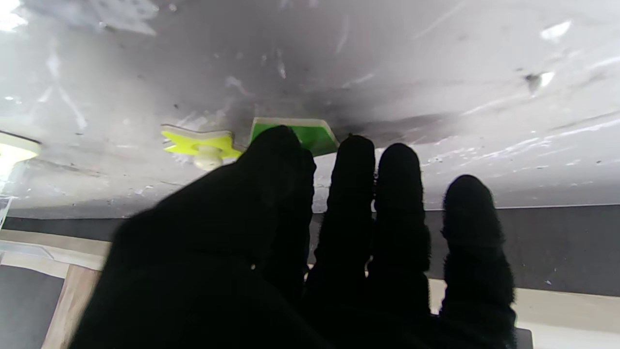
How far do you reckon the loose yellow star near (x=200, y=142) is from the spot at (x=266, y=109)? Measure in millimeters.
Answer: 46 mm
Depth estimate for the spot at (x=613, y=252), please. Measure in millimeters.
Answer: 247 mm
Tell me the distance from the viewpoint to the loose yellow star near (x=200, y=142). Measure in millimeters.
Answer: 126 mm
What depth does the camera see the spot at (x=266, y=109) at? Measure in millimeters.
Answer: 99 mm
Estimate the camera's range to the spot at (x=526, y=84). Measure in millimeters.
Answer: 79 mm
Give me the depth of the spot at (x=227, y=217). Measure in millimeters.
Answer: 63 mm
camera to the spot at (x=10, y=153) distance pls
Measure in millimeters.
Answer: 150 mm
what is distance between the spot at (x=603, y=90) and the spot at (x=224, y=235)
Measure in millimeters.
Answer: 121 mm
